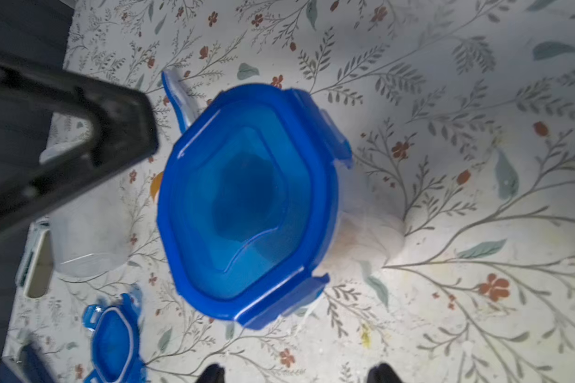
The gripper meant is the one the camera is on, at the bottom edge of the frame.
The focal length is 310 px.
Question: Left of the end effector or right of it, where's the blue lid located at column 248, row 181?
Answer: Left.

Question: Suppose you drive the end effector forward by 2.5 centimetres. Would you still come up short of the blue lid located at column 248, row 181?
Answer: Yep.

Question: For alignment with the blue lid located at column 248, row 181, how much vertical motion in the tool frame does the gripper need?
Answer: Up by 4.2 centimetres.

